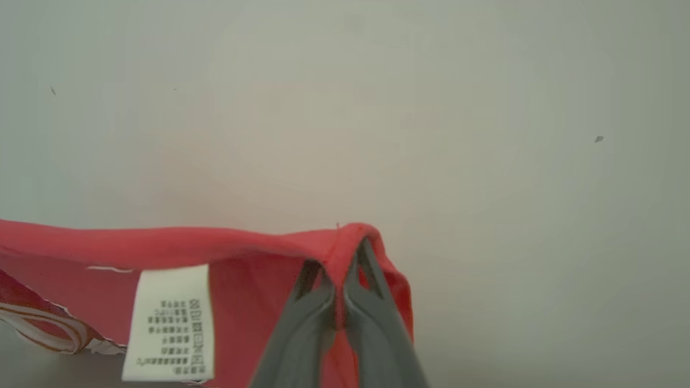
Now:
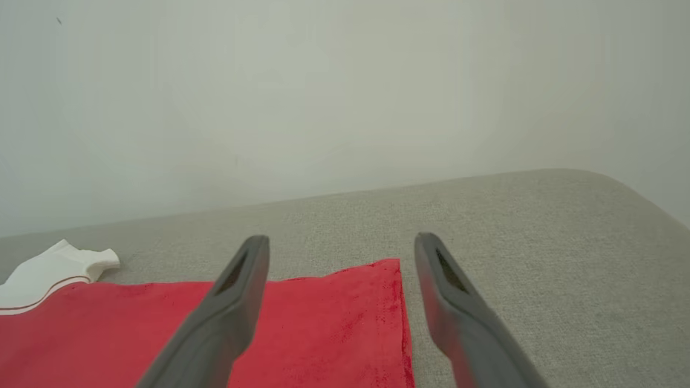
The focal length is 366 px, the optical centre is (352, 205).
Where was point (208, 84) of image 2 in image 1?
[184, 206]
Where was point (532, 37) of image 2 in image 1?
[624, 238]
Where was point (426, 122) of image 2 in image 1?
[456, 307]
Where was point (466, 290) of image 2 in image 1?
on the gripper
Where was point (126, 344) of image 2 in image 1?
out of view
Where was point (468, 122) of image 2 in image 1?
[512, 318]
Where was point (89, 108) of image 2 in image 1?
[45, 200]
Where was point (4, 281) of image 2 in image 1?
out of view
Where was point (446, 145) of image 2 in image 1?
[478, 338]
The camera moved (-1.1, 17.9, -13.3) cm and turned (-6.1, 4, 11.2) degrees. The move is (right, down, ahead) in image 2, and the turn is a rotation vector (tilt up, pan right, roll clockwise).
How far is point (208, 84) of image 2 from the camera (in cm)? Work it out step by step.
In image 1: (184, 206)
Lens distortion: small
With the camera's turn undone = (184, 206) rotated by (6.1, -4, -11.2) degrees = (152, 203)
Parallax in y = 203 - 84 = 119 px
Pixels from centre = 203 - 205 = -2 px
Depth = (focal length * move down - pixels from centre * move ahead) / parallax = (366 * 17.9 - (-2) * (-13.3)) / 119 = (6551.4 - 26.6) / 119 = 6524.8 / 119 = 54.8 cm
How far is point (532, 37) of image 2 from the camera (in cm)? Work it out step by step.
In image 1: (624, 238)
Lens distortion: small
With the camera's turn undone = (624, 238) rotated by (6.1, -4, -11.2) degrees = (585, 150)
Parallax in y = 150 - 37 = 113 px
Pixels from centre = 150 - 205 = -55 px
Depth = (focal length * move down - pixels from centre * move ahead) / parallax = (366 * 17.9 - (-55) * (-13.3)) / 113 = (6551.4 - 731.5) / 113 = 5819.9 / 113 = 51.5 cm
